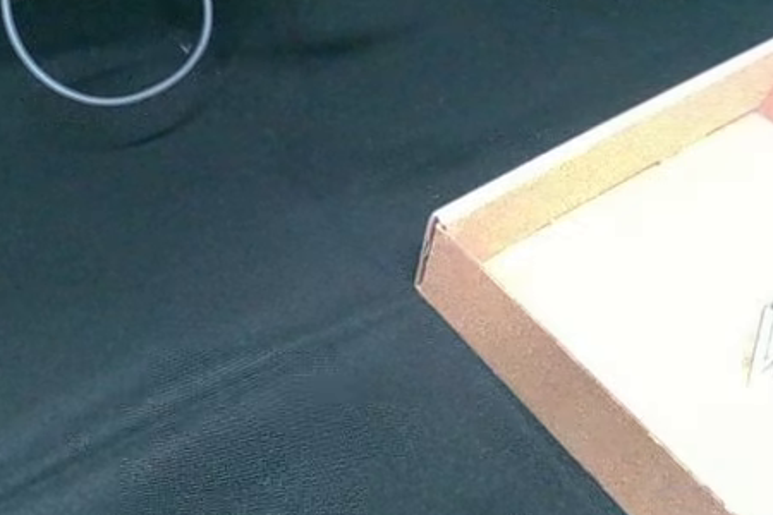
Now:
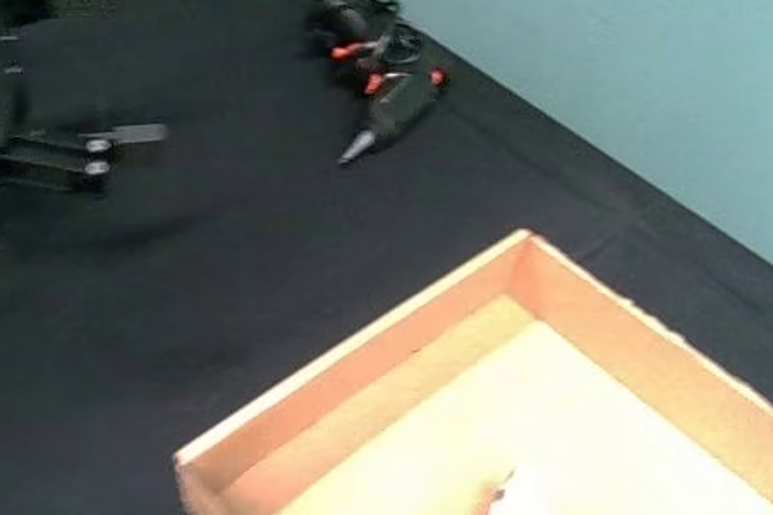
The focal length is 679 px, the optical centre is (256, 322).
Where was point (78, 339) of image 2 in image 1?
[285, 135]
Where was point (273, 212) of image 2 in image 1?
[483, 28]
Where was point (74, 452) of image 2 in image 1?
[291, 236]
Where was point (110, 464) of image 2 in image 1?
[330, 249]
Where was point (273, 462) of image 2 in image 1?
[507, 258]
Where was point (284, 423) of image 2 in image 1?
[527, 210]
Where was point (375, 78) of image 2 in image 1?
out of view
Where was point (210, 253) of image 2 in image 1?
[417, 63]
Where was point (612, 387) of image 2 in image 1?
out of view
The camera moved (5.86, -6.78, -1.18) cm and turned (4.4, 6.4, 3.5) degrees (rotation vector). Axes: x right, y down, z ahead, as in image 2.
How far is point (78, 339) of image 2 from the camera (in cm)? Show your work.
Match in image 1: (285, 135)
Lens distortion: small
With the camera's turn undone = (285, 135) rotated by (-4.4, -6.4, -3.5) degrees = (200, 191)
Parallax in y = 191 - 339 = -148 px
Pixels from centre = 191 - 322 = -131 px
Depth = (focal length * move down - pixels from centre * move ahead) / parallax = (679 * (-6.78) - (-131) * (-1.18)) / (-148) = (-4603.62 - 154.58) / (-148) = -4758.2 / (-148) = 32.1 cm
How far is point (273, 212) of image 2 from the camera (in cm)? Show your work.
Match in image 1: (483, 28)
Lens distortion: small
With the camera's turn undone = (483, 28) rotated by (-4.4, -6.4, -3.5) degrees = (381, 85)
Parallax in y = 85 - 212 = -127 px
Pixels from centre = 85 - 322 = -237 px
Depth = (focal length * move down - pixels from centre * move ahead) / parallax = (679 * (-6.78) - (-237) * (-1.18)) / (-127) = (-4603.62 - 279.66) / (-127) = -4883.28 / (-127) = 38.5 cm
